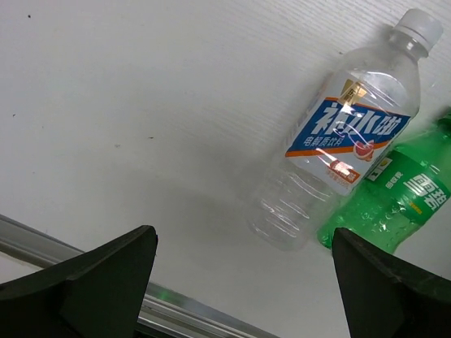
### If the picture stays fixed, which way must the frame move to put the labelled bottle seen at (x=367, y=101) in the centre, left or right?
Right

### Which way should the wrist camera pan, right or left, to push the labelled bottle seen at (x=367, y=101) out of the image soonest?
Left

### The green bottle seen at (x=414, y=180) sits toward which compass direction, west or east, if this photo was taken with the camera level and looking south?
West

